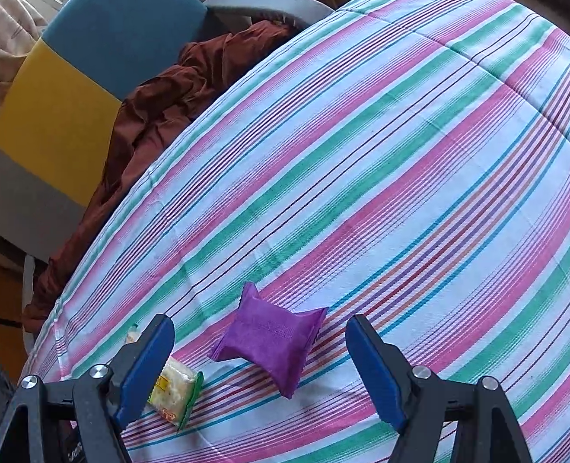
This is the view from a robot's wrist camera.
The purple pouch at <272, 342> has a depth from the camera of 5 inches.
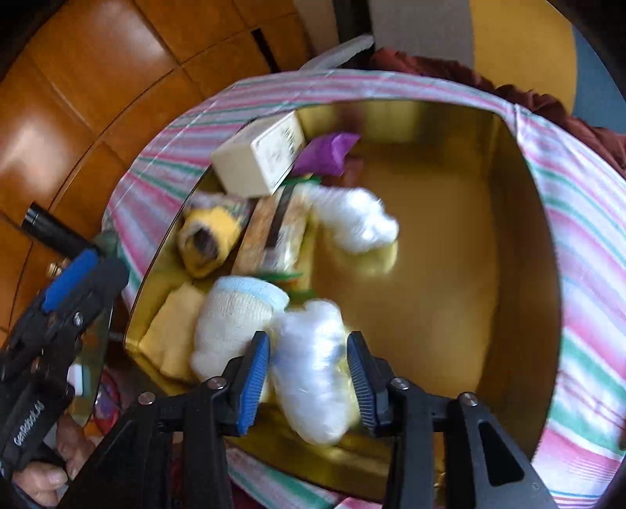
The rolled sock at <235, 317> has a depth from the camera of 5 inches.
